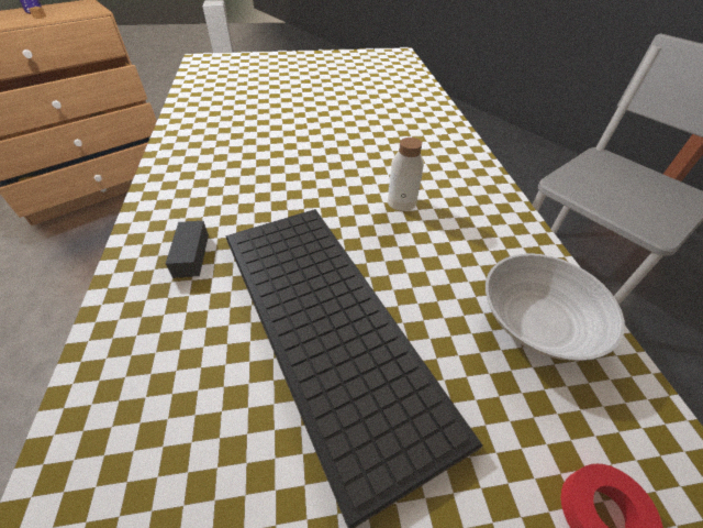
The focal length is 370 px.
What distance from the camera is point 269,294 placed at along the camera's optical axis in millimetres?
426

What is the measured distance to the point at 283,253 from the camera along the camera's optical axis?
466 millimetres

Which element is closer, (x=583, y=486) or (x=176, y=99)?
(x=583, y=486)

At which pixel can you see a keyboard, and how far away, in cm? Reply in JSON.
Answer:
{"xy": [348, 367], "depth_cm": 36.3}

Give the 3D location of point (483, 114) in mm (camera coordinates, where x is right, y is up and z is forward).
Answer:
(936, 1052, 2640)

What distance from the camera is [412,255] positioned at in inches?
19.41

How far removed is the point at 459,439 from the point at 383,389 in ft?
0.250

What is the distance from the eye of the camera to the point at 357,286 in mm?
433

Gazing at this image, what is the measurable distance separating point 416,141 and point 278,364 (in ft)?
1.101

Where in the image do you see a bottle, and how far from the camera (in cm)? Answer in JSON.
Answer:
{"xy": [405, 175], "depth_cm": 51.1}

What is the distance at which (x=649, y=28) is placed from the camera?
1.798 metres

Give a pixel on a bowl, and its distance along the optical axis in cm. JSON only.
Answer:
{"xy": [554, 307], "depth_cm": 43.5}

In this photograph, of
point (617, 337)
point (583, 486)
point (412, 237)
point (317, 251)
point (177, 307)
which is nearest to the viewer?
point (583, 486)

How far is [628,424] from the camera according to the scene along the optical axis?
1.147 feet

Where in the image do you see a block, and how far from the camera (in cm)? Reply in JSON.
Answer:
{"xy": [187, 250], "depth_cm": 45.4}

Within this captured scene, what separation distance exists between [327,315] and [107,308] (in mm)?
253

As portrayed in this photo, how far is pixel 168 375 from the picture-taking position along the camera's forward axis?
37.1cm

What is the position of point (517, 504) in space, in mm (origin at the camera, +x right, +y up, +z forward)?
(135, -195, 303)

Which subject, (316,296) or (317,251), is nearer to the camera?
(316,296)

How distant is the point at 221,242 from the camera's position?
1.645 ft

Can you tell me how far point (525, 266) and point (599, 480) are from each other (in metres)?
0.226
